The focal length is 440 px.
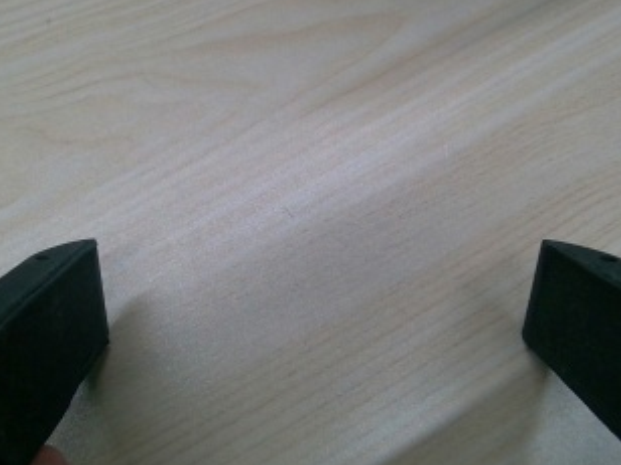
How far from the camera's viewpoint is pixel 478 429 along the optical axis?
94 millimetres

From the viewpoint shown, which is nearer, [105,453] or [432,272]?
[105,453]

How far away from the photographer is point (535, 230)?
115 mm

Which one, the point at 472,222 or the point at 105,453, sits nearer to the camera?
the point at 105,453

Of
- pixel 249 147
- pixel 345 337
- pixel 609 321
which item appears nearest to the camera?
pixel 609 321

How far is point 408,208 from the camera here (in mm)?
115

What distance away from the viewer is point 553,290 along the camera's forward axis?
0.273 ft

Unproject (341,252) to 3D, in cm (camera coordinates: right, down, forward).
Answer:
(0.7, 0.5, 10.9)

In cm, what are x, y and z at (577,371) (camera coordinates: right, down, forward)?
(4.6, 2.4, 8.0)

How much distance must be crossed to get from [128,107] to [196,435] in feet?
0.301

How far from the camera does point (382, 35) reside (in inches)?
5.62

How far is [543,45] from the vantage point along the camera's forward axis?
0.475ft

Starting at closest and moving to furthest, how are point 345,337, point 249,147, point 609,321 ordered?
1. point 609,321
2. point 345,337
3. point 249,147

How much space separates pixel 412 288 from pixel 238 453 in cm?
5.3

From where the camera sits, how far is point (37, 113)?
0.399ft

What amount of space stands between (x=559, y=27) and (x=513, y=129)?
0.049m

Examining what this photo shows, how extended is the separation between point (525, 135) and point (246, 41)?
8.8 cm

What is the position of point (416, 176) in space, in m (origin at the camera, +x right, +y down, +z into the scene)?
(0.028, -0.015, 0.120)

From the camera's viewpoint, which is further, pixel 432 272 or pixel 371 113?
pixel 371 113

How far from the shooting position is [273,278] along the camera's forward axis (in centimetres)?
10.5

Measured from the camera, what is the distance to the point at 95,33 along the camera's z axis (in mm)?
137

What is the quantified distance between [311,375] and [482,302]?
0.044 m
